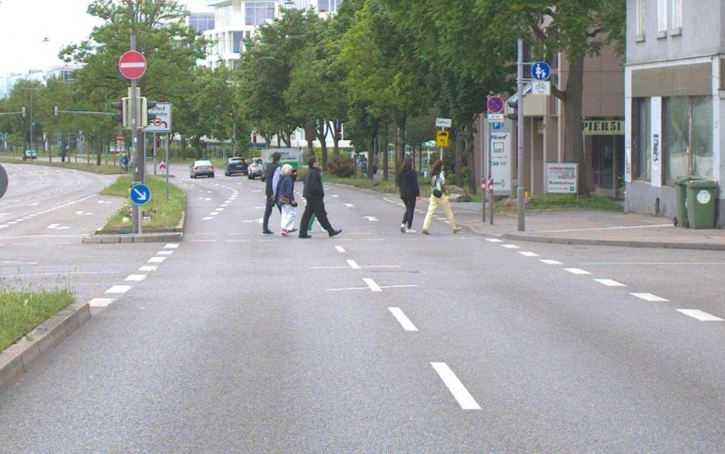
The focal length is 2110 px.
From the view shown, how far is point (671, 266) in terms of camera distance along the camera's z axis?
32.0 meters

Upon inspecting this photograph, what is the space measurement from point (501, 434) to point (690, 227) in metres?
32.4

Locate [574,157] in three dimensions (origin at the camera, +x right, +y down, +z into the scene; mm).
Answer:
(7897, -2553, 78449)

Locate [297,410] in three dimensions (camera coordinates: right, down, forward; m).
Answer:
(-0.40, 1.12, 13.05)

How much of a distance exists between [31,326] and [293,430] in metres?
4.89

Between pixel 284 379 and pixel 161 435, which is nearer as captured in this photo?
pixel 161 435

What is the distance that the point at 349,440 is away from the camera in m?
11.7

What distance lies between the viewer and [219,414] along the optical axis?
12738 mm

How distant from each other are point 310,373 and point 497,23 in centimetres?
4560

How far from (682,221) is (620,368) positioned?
1231 inches

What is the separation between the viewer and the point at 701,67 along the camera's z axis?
47.5 m

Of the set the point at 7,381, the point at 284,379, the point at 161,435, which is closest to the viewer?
the point at 161,435

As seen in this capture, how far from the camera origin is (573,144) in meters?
78.5

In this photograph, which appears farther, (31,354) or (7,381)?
(31,354)

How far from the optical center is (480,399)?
45.1ft

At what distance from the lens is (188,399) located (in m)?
13.5

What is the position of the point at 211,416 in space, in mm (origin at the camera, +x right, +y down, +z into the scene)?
(-906, 1129, 12655)

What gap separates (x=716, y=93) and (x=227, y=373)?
32393 mm

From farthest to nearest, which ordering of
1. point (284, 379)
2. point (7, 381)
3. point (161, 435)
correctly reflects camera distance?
point (284, 379) → point (7, 381) → point (161, 435)

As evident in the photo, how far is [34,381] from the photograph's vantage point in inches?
562

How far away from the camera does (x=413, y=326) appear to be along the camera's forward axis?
1950 centimetres

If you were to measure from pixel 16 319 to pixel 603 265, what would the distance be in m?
16.5
